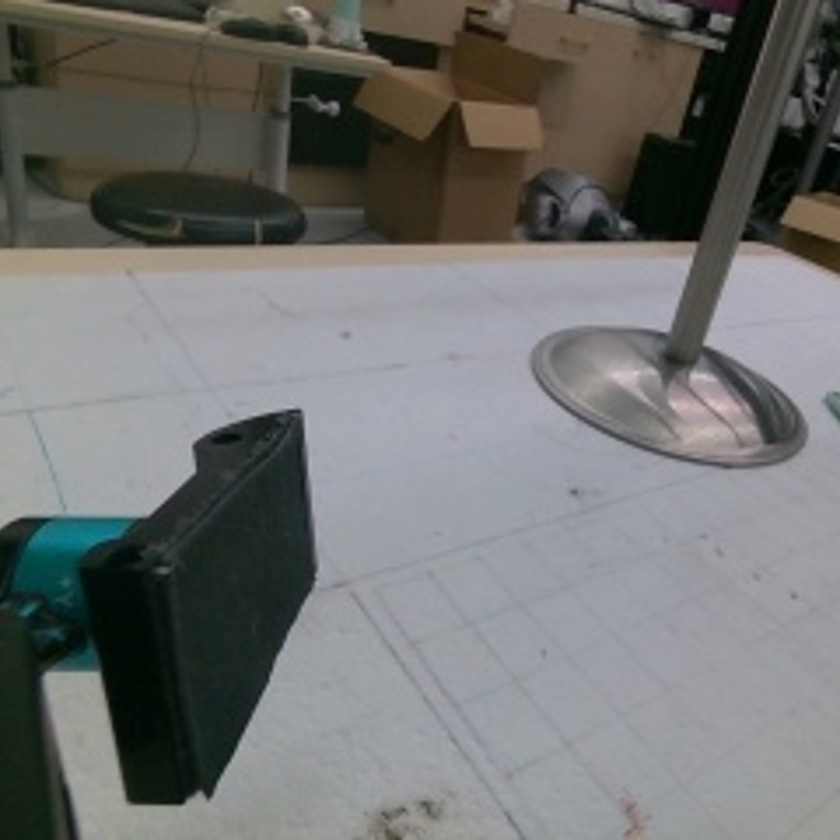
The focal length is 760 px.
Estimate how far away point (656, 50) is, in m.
3.150
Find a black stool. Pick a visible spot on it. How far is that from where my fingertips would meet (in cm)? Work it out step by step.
Where the fingertips would meet: pixel (583, 469), depth ≈ 11.4 cm
Black stool: pixel (169, 208), depth ≈ 109.7 cm
Forward = object depth − fingertip depth = 109.7 − 11.4 = 98.3 cm
Right of the fingertips ≈ -51.6 cm
Down from the fingertips ≈ -31.4 cm
Total distance = √(forward² + right² + down²) = √(98.3² + (-51.6)² + (-31.4)²) = 115.4 cm
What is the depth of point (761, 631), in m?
0.253
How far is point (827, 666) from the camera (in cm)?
24.5
